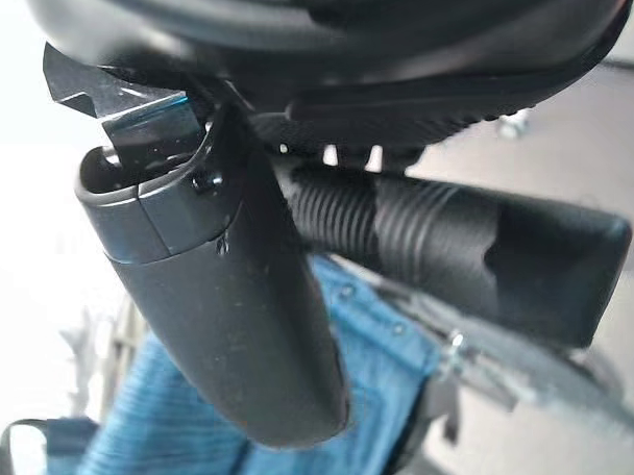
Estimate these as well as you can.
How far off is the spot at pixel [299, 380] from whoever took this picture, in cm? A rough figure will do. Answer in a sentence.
From the viewpoint of this photo, the spot at pixel [299, 380] is 8 centimeters away.

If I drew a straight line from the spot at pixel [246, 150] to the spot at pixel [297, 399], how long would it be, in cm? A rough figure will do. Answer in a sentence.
The Euclidean distance from the spot at pixel [246, 150] to the spot at pixel [297, 399] measures 7 centimeters.

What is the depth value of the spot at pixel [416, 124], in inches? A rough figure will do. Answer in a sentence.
The camera is separated from the spot at pixel [416, 124] by 3 inches.

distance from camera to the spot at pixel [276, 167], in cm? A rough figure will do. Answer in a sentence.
Measured from the camera, the spot at pixel [276, 167] is 9 centimeters away.

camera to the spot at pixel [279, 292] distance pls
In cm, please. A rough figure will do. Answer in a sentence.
From where the picture was taken, the spot at pixel [279, 292] is about 7 centimeters away.

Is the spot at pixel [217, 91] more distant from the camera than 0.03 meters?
yes

